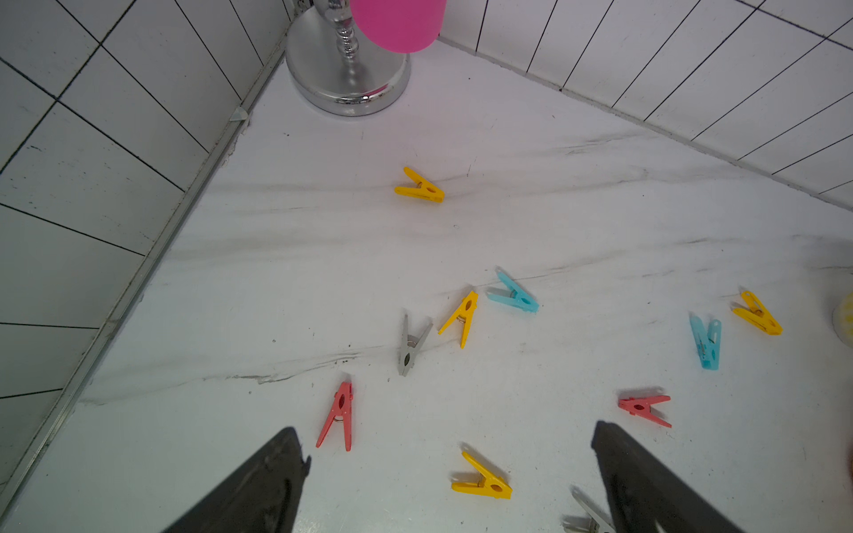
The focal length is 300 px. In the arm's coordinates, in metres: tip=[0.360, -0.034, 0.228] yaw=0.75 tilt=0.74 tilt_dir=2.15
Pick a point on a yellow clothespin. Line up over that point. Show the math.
Yellow clothespin: at (493, 487)
Spot straight below the gripper: (405, 379)
Offset right in the image ≈ 0.084 m
Offset up in the image ≈ -0.093 m
Image right, in the arm's axes = (cos(yaw), sin(yaw)) = (cos(0.75), sin(0.75)) = (0.732, 0.682)
Image up, in the arm's axes = (-sin(yaw), cos(yaw)) = (-0.682, 0.732)
Move = offset right · image right + offset up · image up = 0.084 · (0.732, 0.682) + (-0.093) · (-0.682, 0.732) = (0.125, -0.011) m
Target = tip + move = (0.360, -0.034) + (0.125, -0.011) = (0.485, -0.045) m
Length of the move = √(0.125² + (-0.011)²) = 0.125 m
Lined up before moving (within 0.02 m)? 0.125 ≥ 0.02, so no
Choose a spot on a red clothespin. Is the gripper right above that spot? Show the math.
Red clothespin: at (342, 407)
Spot straight below the gripper: (405, 379)
Offset right in the image ≈ -0.059 m
Offset up in the image ≈ -0.023 m
Image right, in the arm's axes = (cos(yaw), sin(yaw)) = (cos(0.75), sin(0.75)) = (0.732, 0.682)
Image up, in the arm's axes = (-sin(yaw), cos(yaw)) = (-0.682, 0.732)
Move = offset right · image right + offset up · image up = -0.059 · (0.732, 0.682) + (-0.023) · (-0.682, 0.732) = (-0.028, -0.057) m
Target = tip + move = (0.360, -0.034) + (-0.028, -0.057) = (0.332, -0.091) m
Length of the move = √((-0.028)² + (-0.057)²) = 0.064 m
Lined up (within 0.02 m)? 0.064 ≥ 0.02, so no
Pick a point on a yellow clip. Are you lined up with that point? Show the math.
Yellow clip: at (424, 191)
Spot straight below the gripper: (405, 379)
Offset right in the image ≈ 0.017 m
Offset up in the image ≈ 0.190 m
Image right, in the arm's axes = (cos(yaw), sin(yaw)) = (cos(0.75), sin(0.75)) = (0.732, 0.682)
Image up, in the arm's axes = (-sin(yaw), cos(yaw)) = (-0.682, 0.732)
Move = offset right · image right + offset up · image up = 0.017 · (0.732, 0.682) + 0.190 · (-0.682, 0.732) = (-0.117, 0.151) m
Target = tip + move = (0.360, -0.034) + (-0.117, 0.151) = (0.243, 0.117) m
Length of the move = √((-0.117)² + 0.151²) = 0.191 m
Lined up (within 0.02 m)? 0.191 ≥ 0.02, so no
